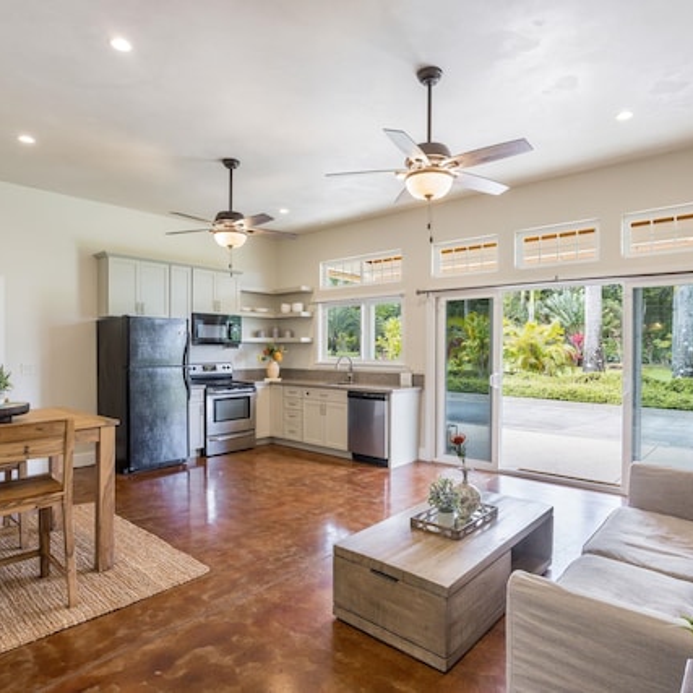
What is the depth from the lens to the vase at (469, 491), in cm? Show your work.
Opposite edges: (464, 465), (464, 523)
Real span parallel to the image plane ≈ 31.4 cm
Span in the image = 523 - 465 = 58 px
Focal length ≈ 490 px
Distance from the camera = focal length × real span / span in the image = 490 × 31.4 / 58 = 265.3 cm
